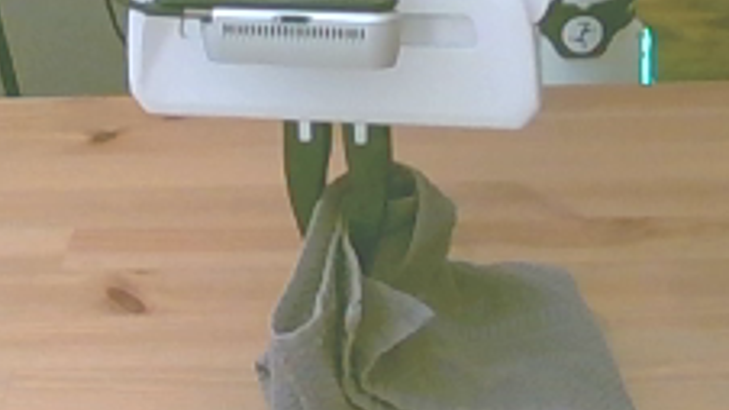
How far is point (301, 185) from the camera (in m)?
0.621
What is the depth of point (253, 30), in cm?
59.0
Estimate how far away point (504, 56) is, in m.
0.570
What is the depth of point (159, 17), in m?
0.596
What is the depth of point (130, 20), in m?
0.595
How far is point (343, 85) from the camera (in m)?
0.591
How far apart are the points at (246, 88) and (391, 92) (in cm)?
7.1
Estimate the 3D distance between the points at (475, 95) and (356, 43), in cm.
6.1
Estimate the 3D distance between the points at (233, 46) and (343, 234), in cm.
10.9
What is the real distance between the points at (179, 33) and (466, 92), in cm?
14.0
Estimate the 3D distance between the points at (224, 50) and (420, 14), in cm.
9.7
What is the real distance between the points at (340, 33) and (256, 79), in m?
0.048
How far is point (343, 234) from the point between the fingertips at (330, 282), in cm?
3.6
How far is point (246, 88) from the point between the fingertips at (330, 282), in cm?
11.5
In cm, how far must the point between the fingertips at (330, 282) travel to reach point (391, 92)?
11.8
